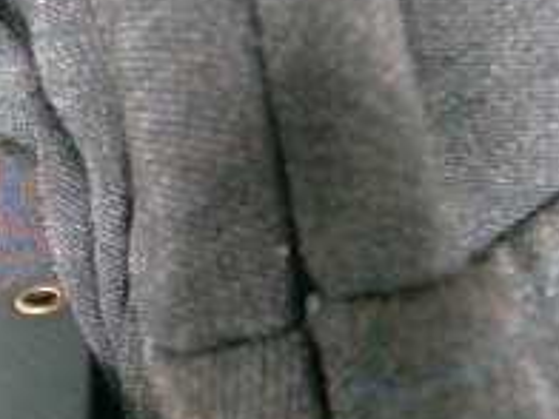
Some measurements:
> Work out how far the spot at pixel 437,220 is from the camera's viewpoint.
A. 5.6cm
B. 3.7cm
A.
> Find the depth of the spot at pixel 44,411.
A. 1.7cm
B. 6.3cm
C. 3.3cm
B.
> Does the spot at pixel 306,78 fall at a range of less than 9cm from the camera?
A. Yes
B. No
A.
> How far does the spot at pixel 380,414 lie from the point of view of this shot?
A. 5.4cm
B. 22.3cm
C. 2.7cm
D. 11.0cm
A.
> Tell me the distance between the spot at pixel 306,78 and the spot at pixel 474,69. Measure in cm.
1.7cm
